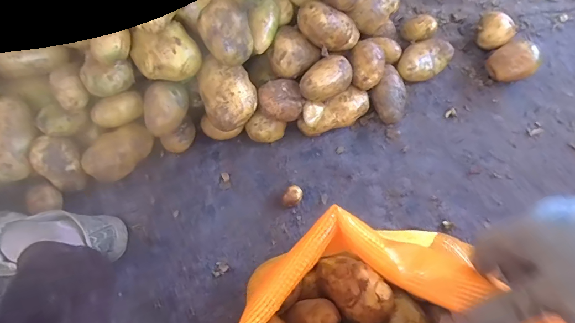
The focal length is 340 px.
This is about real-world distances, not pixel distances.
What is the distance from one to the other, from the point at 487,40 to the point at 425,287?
20.16 inches

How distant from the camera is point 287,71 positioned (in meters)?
0.548

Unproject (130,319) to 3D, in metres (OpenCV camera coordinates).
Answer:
(-0.232, 0.233, 0.509)

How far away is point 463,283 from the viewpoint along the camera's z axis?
0.964 feet

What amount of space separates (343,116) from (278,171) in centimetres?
14.2

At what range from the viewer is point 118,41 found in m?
0.451

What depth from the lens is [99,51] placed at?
454 millimetres

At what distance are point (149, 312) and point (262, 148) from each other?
303 mm

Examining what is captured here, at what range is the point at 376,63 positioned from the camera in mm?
561

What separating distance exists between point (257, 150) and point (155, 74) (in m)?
0.197

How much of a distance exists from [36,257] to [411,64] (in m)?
0.608

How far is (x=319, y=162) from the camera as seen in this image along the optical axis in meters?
0.590

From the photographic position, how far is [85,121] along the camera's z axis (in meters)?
0.536

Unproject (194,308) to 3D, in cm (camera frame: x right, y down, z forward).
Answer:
(-13.6, 21.6, 50.6)

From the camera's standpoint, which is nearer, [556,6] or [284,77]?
[284,77]

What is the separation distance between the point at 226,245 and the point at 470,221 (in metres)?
0.386

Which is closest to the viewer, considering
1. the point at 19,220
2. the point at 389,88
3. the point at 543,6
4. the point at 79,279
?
the point at 79,279

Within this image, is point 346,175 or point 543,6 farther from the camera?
point 543,6

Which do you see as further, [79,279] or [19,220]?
[19,220]

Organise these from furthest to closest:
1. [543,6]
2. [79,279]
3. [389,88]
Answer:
[543,6], [389,88], [79,279]

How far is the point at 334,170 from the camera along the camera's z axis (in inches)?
22.97

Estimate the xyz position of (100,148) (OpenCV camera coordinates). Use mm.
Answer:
(-291, -20, 539)

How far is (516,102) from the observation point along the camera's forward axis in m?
0.614
